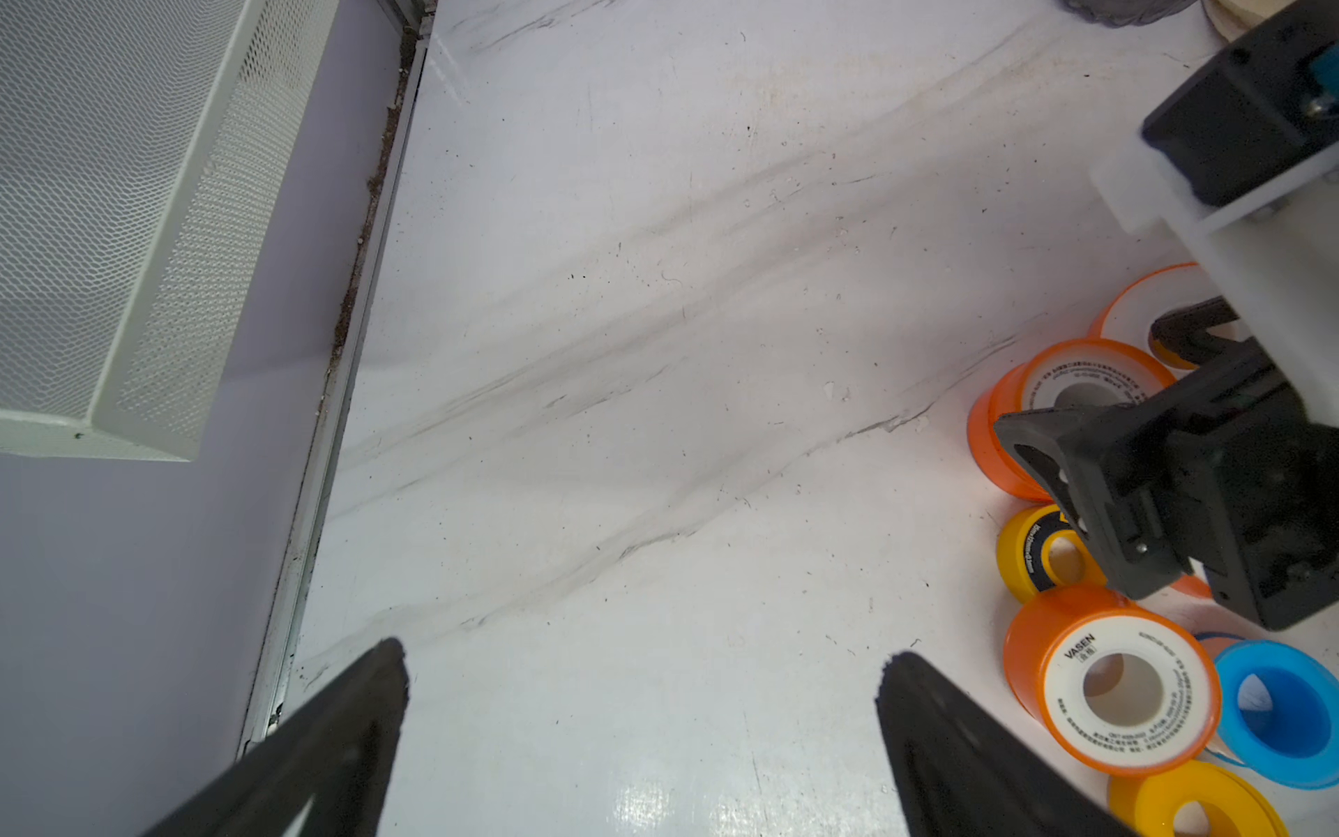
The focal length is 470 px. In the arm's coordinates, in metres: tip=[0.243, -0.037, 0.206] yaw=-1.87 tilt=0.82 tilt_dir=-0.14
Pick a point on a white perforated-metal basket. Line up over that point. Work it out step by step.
White perforated-metal basket: at (109, 217)
Spot straight below the gripper: (714, 621)
Gap right in the image: about -0.186 m
Gap up in the image: about 0.126 m
Image right, in the arm's axes = (cos(yaw), sin(yaw)) = (cos(-1.87), sin(-1.87)) = (-0.295, -0.956)
Image up, in the arm's axes = (-sin(yaw), cos(yaw)) = (0.956, -0.295)
Move = gap right * image right + gap up * image up = -0.186 * (-0.295, -0.956) + 0.126 * (0.956, -0.295) = (0.175, 0.141) m
Goal = tip + move = (0.243, -0.037) + (0.175, 0.141) = (0.418, 0.104) m
Length of the move = sqrt(0.175^2 + 0.141^2) = 0.225 m
Lined up to begin with (within 0.02 m)? 0.225 >= 0.02, so no
